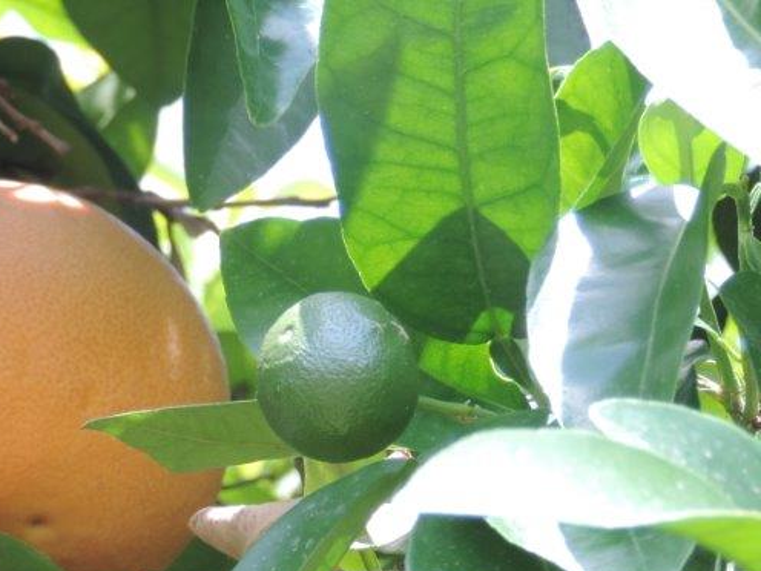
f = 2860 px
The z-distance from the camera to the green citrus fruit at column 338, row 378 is 63.8 cm.
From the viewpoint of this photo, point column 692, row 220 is 62.7 cm away.
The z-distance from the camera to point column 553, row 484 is 51.3 cm.
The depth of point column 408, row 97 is 66.1 cm.
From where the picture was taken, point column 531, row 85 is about 65.5 cm away.
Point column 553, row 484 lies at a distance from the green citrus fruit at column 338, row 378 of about 13.0 cm.
